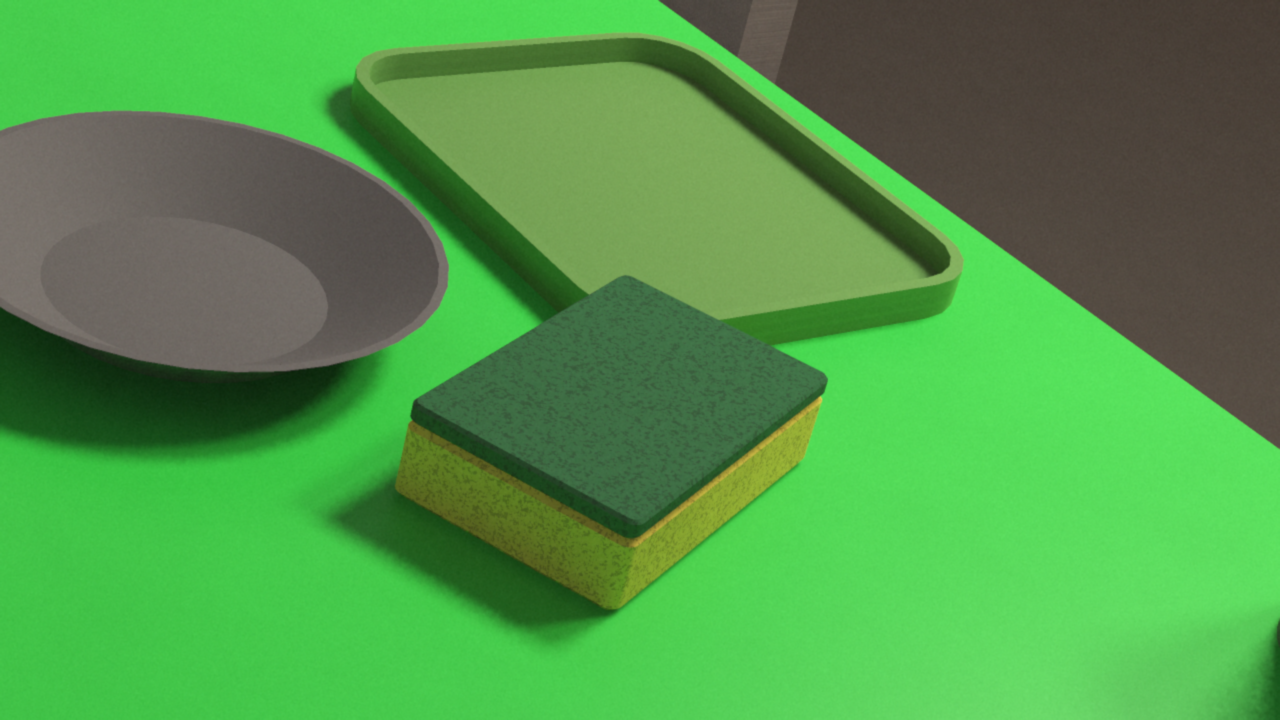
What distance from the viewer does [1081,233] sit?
93.54 inches

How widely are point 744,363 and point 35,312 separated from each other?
0.20 m

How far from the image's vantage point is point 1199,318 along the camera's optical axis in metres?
2.27

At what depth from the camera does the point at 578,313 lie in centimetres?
69.0

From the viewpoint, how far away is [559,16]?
94.9 centimetres

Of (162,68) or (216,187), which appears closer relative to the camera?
(216,187)

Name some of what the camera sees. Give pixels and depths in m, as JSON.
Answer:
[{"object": "plate", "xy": [207, 246], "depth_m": 0.727}]

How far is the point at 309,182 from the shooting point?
74.8cm

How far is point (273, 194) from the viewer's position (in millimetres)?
747

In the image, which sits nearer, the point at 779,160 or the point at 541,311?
the point at 541,311

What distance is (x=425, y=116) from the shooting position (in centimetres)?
83.9

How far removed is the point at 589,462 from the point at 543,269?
139mm

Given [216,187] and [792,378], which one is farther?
[216,187]

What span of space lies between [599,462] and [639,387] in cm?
4.3

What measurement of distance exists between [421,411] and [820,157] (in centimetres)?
28.1

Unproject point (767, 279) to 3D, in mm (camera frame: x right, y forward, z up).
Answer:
(42, 793, 26)

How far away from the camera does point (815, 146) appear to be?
2.852 feet

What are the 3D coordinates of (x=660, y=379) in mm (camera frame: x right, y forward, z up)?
(6, 669, -5)
